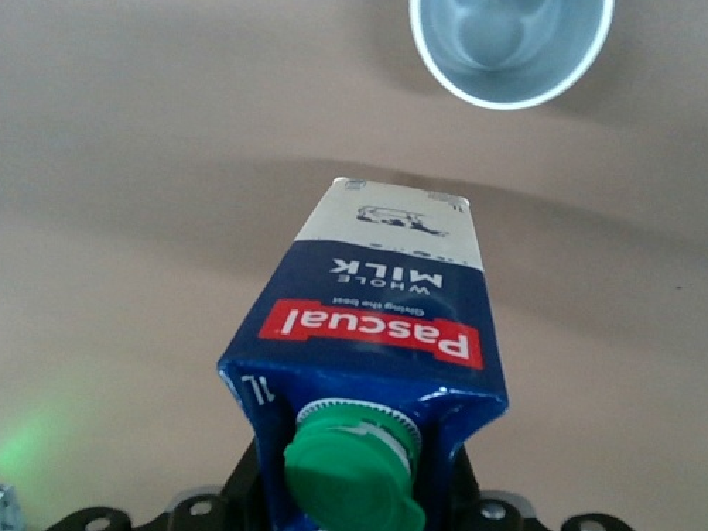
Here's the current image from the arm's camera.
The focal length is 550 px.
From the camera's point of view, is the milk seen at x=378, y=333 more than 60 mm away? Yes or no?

yes

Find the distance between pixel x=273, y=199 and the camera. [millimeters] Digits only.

386

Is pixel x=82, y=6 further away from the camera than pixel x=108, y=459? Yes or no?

no

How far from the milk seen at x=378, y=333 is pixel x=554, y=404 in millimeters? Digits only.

342

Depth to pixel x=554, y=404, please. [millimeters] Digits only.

424

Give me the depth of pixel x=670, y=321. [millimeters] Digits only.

375

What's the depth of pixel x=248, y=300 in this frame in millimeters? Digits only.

427

